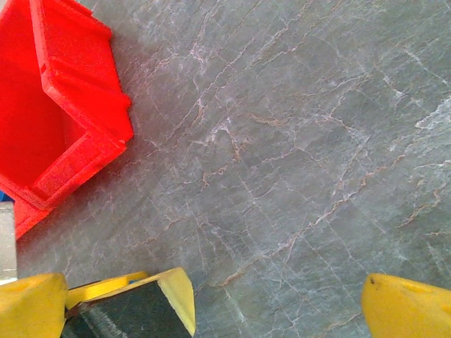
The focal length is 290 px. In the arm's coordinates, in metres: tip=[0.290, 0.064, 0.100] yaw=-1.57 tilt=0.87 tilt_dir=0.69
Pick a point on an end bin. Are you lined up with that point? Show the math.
End bin: pixel (16, 112)
Going straight down, the gripper lands at: (308, 262)
Gap right in the picture ≈ -0.270 m
Gap up in the picture ≈ 0.135 m
Picture right, in the arm's axes = (cos(yaw), sin(yaw)) = (cos(-1.57), sin(-1.57)) = (0.001, -1.000)
Picture up, in the arm's axes = (-sin(yaw), cos(yaw)) = (1.000, 0.001)
Move = gap right · picture right + gap up · picture up = -0.270 · (0.001, -1.000) + 0.135 · (1.000, 0.001) = (0.135, 0.270) m
Target = tip + move = (0.290, 0.064) + (0.135, 0.270) = (0.425, 0.334) m
Distance to move = √(0.135² + 0.270²) = 0.302 m
Lined up (within 0.02 m)? 0.302 ≥ 0.02, so no
